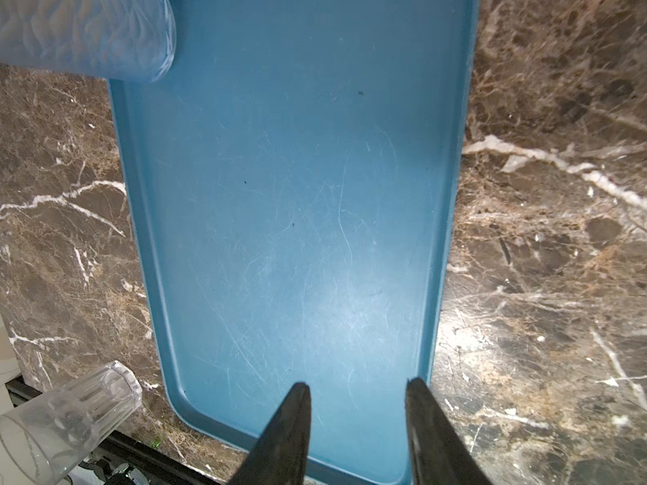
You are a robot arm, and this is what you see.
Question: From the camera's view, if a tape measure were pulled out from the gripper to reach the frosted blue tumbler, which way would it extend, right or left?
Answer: left

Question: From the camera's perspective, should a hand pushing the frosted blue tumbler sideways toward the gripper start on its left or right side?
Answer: left

